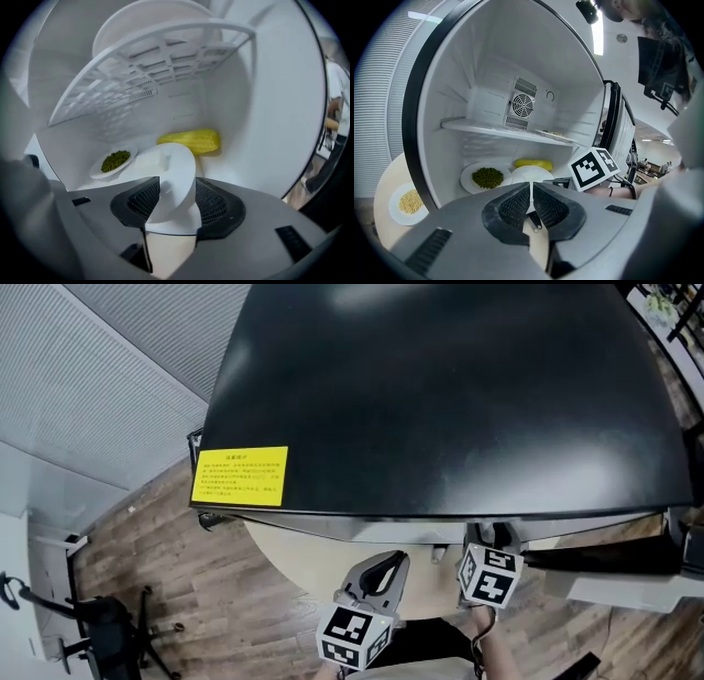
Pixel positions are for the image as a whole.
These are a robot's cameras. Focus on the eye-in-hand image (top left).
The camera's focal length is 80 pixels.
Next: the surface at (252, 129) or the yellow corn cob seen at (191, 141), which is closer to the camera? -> Closer: the surface at (252, 129)
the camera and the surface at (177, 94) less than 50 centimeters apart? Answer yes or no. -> yes
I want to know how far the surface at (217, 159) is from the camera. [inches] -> Roughly 5.7 inches from the viewpoint.
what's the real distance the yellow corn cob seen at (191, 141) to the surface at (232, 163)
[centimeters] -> 8.0 centimeters or so.
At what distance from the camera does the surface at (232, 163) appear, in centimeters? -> Depth: 11.2 centimeters.
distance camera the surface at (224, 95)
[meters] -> Roughly 0.100 meters.
